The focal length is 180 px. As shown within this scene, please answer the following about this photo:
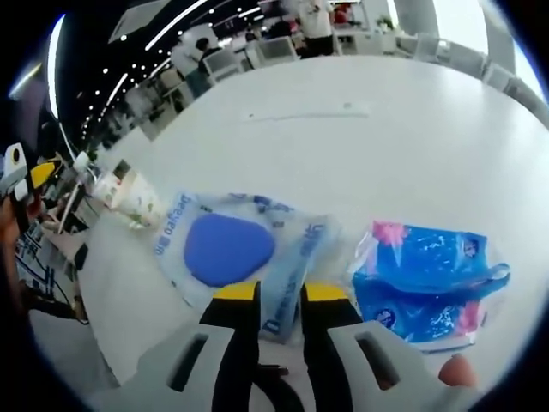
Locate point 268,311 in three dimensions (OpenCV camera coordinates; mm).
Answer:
(-7, 79, 115)

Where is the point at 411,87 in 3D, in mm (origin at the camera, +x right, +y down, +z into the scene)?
(313, -271, 276)

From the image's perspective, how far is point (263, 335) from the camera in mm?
112

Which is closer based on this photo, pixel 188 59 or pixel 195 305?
pixel 195 305

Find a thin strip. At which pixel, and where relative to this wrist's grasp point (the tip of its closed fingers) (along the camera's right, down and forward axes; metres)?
[310,116], offset (0.043, -0.203, 0.158)

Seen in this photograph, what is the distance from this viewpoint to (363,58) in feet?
1.61

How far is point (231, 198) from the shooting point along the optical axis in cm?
21.1

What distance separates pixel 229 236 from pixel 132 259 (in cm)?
20.9

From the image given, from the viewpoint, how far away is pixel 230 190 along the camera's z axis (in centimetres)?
23.3

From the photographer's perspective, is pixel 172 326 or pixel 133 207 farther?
pixel 133 207

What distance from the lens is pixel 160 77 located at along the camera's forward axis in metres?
3.26

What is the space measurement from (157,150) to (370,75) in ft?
2.19

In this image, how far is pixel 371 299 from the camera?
0.301 ft

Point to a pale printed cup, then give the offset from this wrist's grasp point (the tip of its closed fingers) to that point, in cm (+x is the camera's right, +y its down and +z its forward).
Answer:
(129, 194), offset (-21.0, -6.6, 5.6)

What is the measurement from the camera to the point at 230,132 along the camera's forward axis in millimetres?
340

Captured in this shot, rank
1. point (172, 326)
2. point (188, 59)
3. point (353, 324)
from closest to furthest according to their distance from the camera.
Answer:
point (353, 324) < point (172, 326) < point (188, 59)

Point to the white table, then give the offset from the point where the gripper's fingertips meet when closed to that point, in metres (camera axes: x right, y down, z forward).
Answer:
(386, 163), offset (0.113, -0.100, 0.053)

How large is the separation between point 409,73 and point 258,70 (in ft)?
2.20

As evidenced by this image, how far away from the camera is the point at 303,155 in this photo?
228mm
